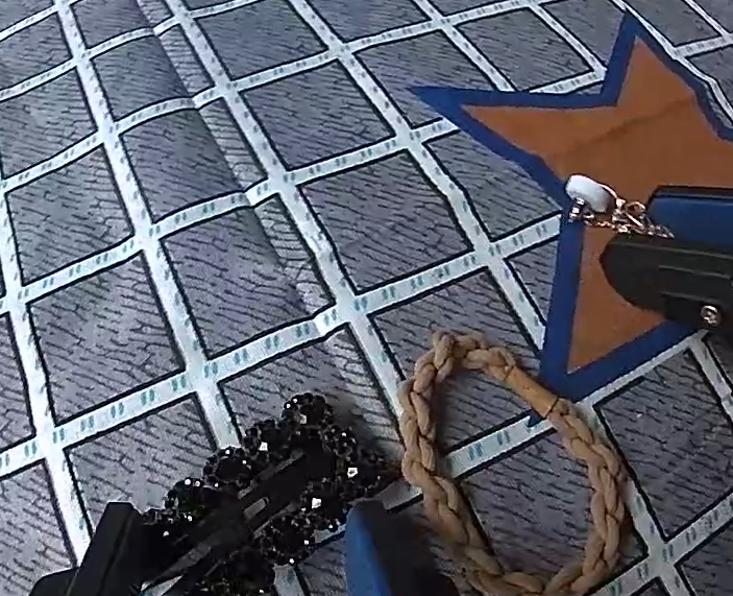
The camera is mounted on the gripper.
nearer of the grey checked cloth at (x=135, y=227) and the spot at pixel (x=229, y=572): spot at pixel (x=229, y=572)
depth of the spot at pixel (x=250, y=162) (millimeters): 177
black beaded hair clip pixel: (x=270, y=487)
the spot at pixel (x=188, y=99) camera range (millimeters): 189
